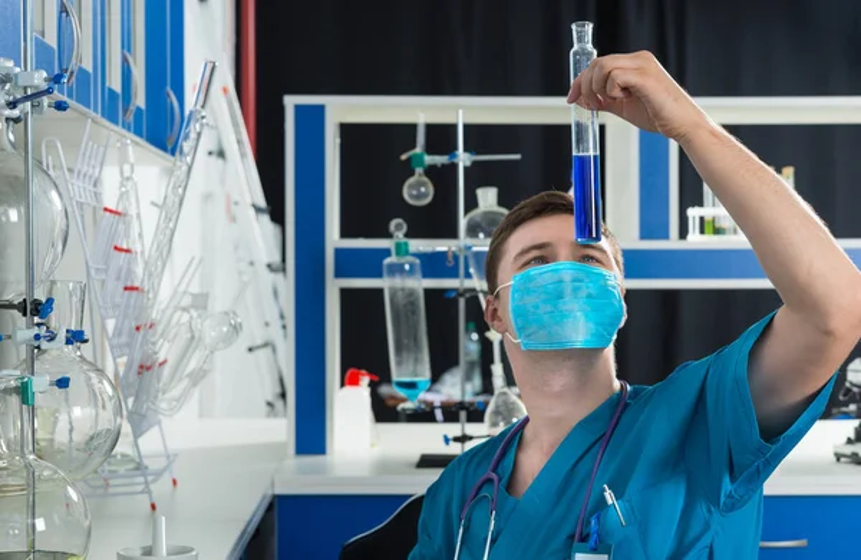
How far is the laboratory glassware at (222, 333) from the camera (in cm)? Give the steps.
Edges: (201, 326), (242, 326)
Real size ≈ 10.1 cm
Size in the image = 242 − 201 = 41 px
Focal length ≈ 1100 px
Depth = focal length × real size / size in the image = 1100 × 10.1 / 41 = 271.0 cm
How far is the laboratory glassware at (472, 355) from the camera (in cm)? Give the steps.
Edges: (472, 322), (474, 396)
Real size ≈ 29.4 cm
Size in the image = √((474 − 472)² + (396 − 322)²) = 74 px
Depth = focal length × real size / size in the image = 1100 × 29.4 / 74 = 437.0 cm
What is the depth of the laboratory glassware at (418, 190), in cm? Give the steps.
Edges: (418, 169), (418, 206)
Real size ≈ 9.8 cm
Size in the image = 206 − 169 = 37 px
Depth = focal length × real size / size in the image = 1100 × 9.8 / 37 = 291.4 cm
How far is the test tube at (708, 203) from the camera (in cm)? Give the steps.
Edges: (704, 182), (704, 234)
Real size ≈ 13.0 cm
Size in the image = 234 − 182 = 52 px
Depth = focal length × real size / size in the image = 1100 × 13.0 / 52 = 275.0 cm
